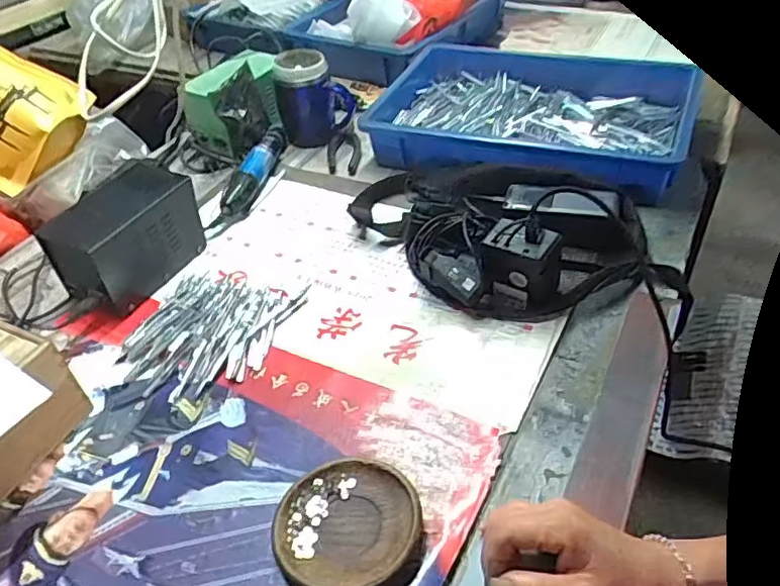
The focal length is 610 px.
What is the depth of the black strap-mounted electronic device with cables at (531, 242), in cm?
70.5
